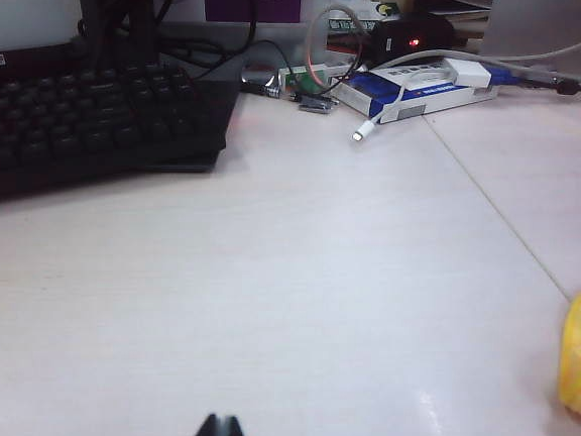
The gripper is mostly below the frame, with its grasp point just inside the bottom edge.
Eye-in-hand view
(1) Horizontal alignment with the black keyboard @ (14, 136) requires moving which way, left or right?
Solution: Left, that's it.
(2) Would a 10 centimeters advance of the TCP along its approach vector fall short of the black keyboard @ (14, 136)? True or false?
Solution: True.
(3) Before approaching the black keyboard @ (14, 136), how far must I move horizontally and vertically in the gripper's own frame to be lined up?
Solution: It's 19.4 centimeters to the left and 2.7 centimeters down.
